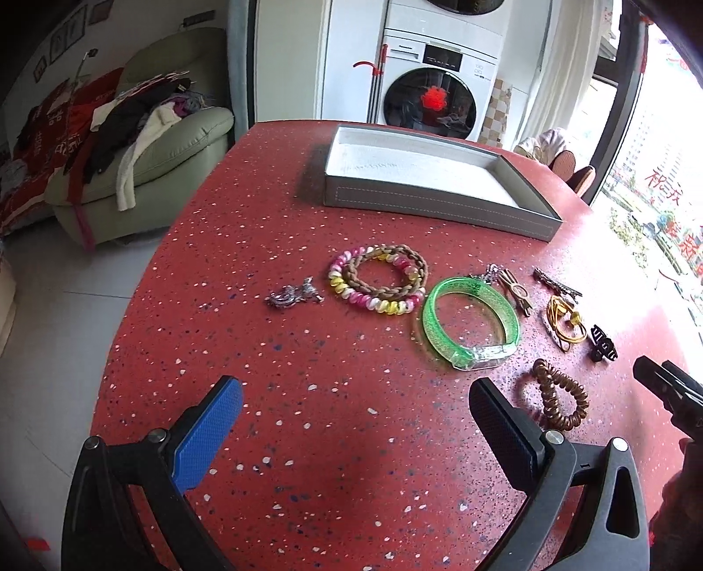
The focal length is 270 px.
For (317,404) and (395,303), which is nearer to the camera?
(317,404)

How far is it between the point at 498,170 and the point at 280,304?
0.44 metres

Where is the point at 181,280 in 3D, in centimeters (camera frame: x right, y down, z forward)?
(-14.3, -1.6, 19.1)

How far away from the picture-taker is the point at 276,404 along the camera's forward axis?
0.14 metres

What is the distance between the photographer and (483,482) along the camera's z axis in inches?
4.60

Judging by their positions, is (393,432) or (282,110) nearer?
(393,432)

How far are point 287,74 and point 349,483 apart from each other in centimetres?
121.3

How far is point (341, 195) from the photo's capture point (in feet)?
0.83

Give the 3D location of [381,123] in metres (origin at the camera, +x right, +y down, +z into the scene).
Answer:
(0.142, -0.919, 1.187)

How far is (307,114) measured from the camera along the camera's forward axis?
927 millimetres

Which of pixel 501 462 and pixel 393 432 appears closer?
pixel 501 462

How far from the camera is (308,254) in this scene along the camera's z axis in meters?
0.22

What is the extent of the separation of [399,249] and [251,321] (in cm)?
12.3

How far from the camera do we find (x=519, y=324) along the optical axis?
0.633 ft

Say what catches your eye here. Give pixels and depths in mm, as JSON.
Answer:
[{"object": "green sofa", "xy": [173, 149], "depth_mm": 665}, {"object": "washing machine", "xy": [433, 97], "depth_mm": 1042}, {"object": "grey tray", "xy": [440, 207], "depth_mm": 258}]

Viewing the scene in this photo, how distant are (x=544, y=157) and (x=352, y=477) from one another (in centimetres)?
135.4

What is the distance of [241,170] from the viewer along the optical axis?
318 mm

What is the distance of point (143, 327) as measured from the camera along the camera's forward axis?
0.16 metres
